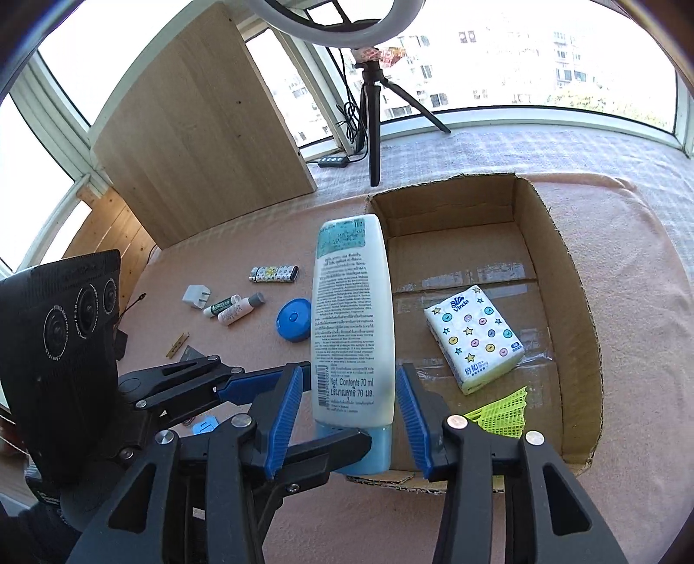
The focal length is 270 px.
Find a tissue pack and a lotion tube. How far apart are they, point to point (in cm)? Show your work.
Tissue pack: at (480, 347), depth ≈ 17.5 cm
Lotion tube: at (352, 333), depth ≈ 12.0 cm
Difference in the image plane ≈ 9.6 cm
Depth difference = 17.5 - 12.0 = 5.5 cm
Distance = √(difference in the image plane² + depth difference²) = √(9.6² + 5.5²) = 11.1 cm
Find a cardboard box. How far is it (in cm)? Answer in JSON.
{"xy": [456, 234], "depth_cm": 27.0}
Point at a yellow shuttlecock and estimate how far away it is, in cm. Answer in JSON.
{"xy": [499, 418], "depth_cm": 13.1}
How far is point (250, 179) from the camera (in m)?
0.436
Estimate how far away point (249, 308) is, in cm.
33.5
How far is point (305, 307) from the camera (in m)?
0.291
